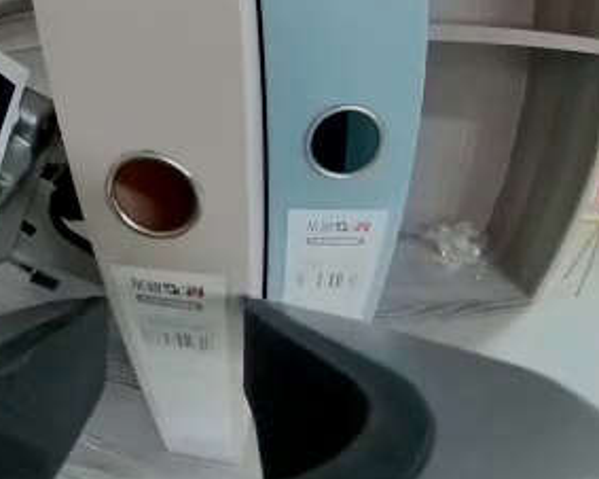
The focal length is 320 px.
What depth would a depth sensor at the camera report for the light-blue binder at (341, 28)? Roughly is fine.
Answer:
4 inches
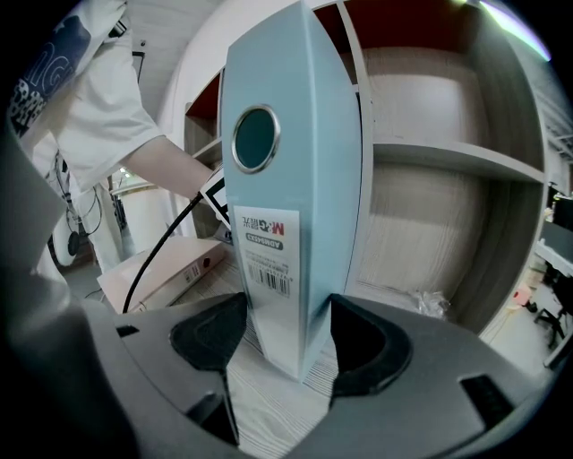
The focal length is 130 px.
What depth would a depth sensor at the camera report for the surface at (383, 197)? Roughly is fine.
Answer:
9 inches
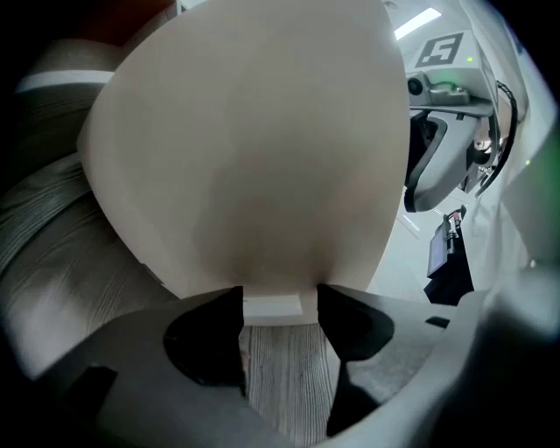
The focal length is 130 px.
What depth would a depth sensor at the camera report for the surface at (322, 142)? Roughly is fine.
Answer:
2 inches
